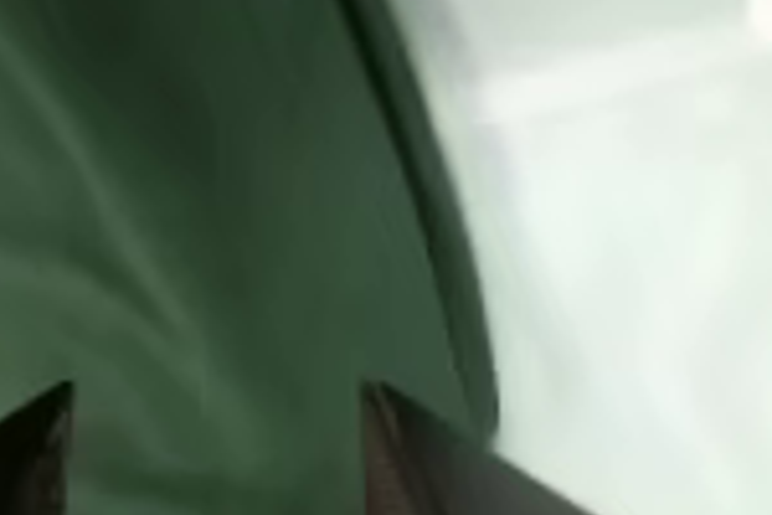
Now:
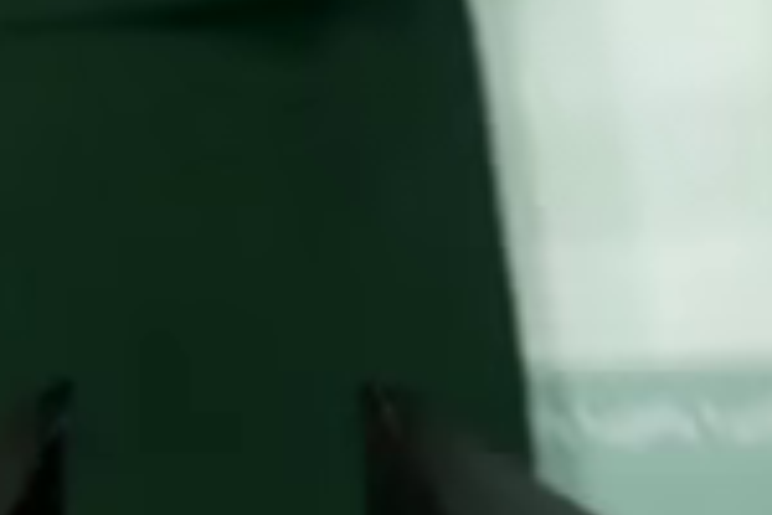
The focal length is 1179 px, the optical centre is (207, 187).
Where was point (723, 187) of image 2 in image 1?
out of view
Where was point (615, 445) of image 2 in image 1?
out of view
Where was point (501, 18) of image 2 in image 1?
out of view
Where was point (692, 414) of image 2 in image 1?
out of view
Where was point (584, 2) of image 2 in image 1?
out of view
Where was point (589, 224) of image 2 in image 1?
out of view
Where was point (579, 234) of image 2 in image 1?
out of view
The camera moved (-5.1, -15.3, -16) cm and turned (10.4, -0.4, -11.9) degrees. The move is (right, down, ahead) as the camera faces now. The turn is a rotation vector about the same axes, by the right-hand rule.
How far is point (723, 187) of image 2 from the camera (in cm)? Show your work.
Match in image 1: out of view, so can't triangulate
Depth by eye: about 32.0 cm
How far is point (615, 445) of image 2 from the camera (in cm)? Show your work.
Match in image 1: out of view, so can't triangulate
Depth by eye: about 34.6 cm
